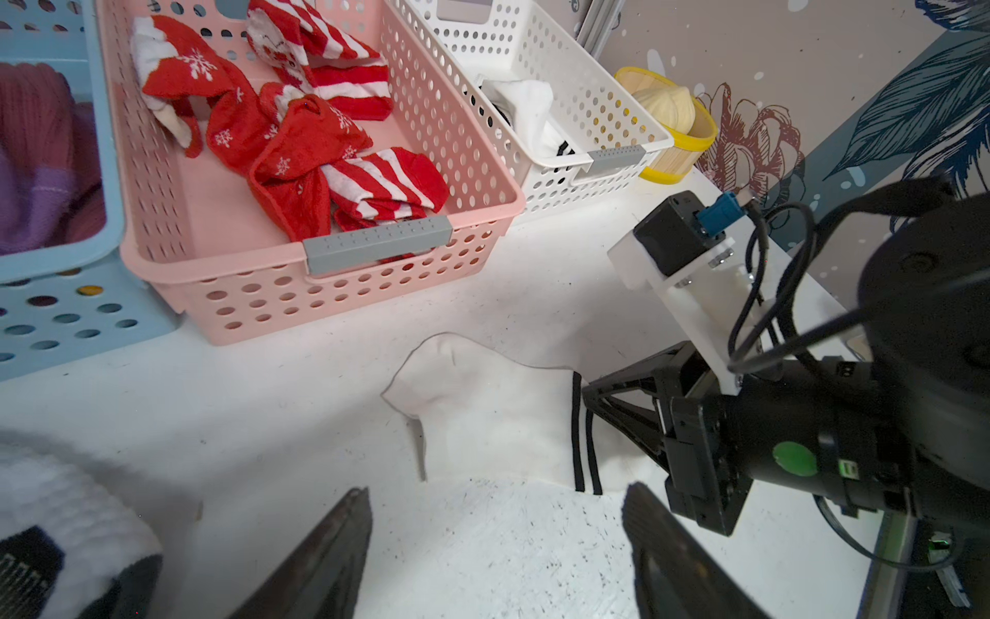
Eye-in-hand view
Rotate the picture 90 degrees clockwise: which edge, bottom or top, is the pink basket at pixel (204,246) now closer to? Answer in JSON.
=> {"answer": "top"}
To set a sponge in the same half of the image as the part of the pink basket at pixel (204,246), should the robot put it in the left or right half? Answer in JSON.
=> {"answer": "left"}
